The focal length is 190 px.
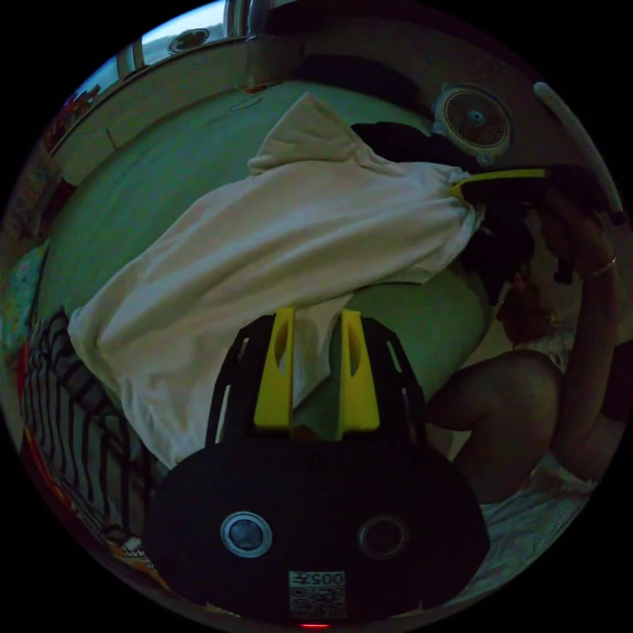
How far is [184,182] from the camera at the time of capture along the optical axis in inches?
11.35

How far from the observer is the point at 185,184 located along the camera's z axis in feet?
0.95
